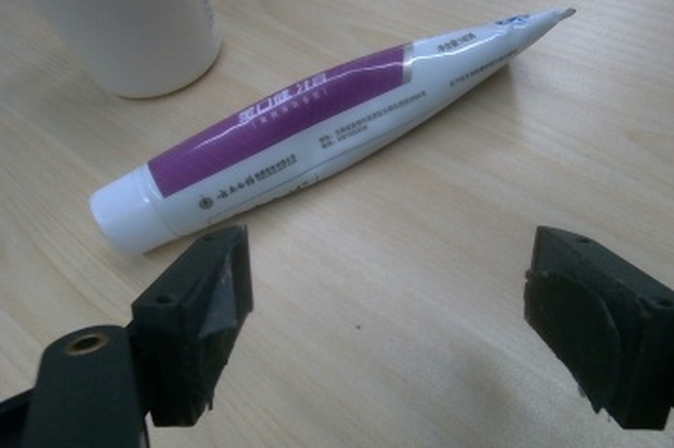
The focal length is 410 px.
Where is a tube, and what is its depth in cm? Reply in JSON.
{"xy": [294, 138], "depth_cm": 15.1}
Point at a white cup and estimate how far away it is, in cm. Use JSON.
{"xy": [140, 38], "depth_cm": 18.0}
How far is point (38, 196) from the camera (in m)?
0.18
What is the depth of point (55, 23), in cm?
17.4
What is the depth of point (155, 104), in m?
0.20
